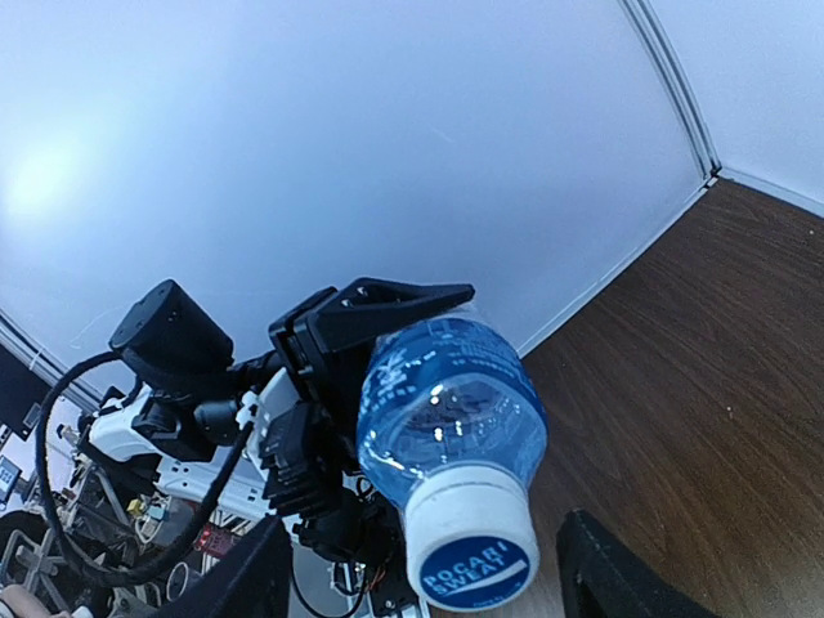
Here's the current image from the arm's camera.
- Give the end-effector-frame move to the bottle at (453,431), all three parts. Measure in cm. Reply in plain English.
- Head 0.8 cm right, 1.0 cm up and 2.9 cm forward.
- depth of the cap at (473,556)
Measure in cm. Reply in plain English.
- The camera is 7.9 cm from the cap at (473,556).
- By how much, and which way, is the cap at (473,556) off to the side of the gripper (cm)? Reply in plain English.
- That's 1.0 cm right.
